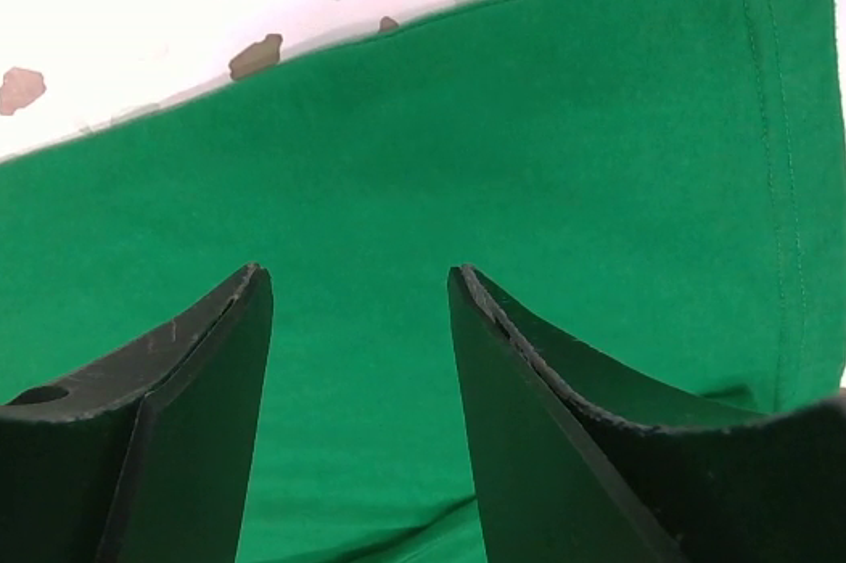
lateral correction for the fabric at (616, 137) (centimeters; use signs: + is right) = +7.7
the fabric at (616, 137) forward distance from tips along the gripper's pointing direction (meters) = 0.055
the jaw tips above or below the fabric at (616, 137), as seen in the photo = below
